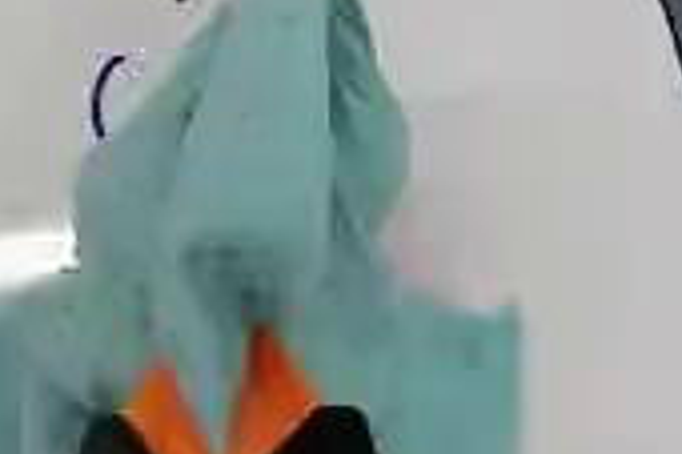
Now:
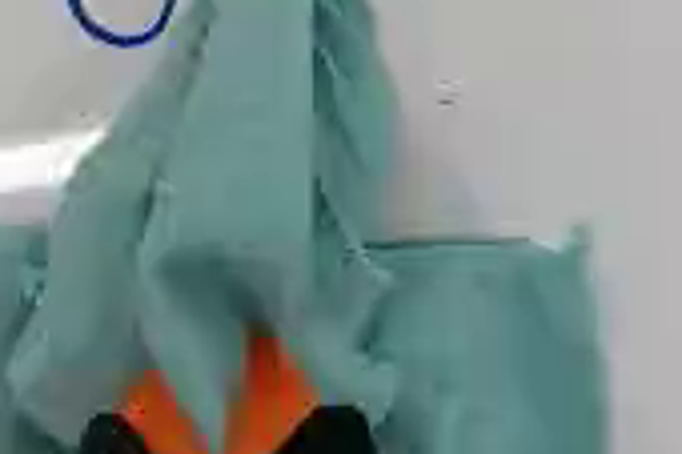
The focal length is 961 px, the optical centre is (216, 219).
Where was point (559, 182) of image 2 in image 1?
[507, 275]
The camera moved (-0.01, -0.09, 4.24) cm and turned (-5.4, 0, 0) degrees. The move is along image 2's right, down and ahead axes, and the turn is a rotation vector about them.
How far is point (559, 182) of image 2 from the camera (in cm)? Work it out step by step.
In image 1: (507, 275)
Lens distortion: small
Corrected for the turn = (507, 275) rotated by (5.4, 0, 0) degrees = (507, 184)
Disparity in x = 507 - 559 = -52 px
Pixels from centre = 507 - 216 = 291 px
Depth = (focal length * move right - pixels from centre * move ahead) / disparity = (961 * (-0.01) - 291 * 4.24) / (-52) = (-9.61 - 1233.84) / (-52) = -1243.45 / (-52) = 23.9 cm
